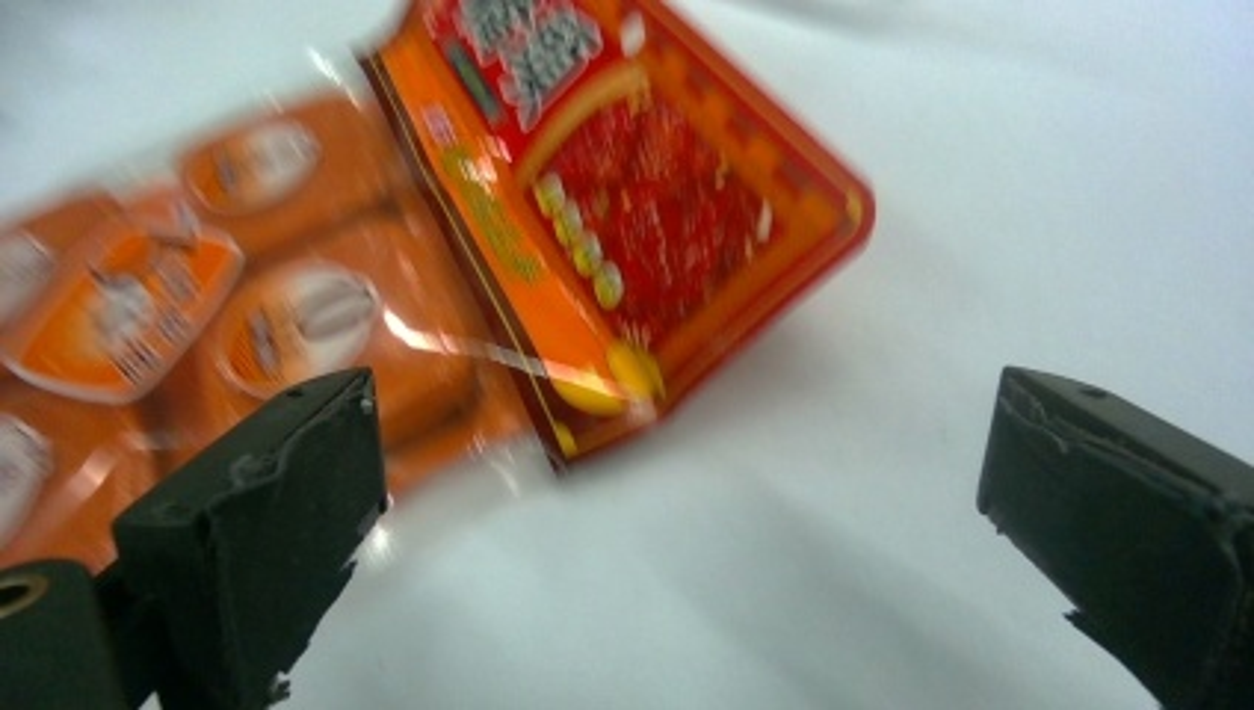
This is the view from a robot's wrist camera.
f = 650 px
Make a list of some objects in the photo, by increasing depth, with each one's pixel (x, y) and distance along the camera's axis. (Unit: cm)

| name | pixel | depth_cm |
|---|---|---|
| orange snack package | [66, 468] | 14.5 |
| orange snack package | [365, 291] | 16.4 |
| orange snack package | [137, 294] | 16.6 |
| orange snack package | [273, 178] | 18.7 |

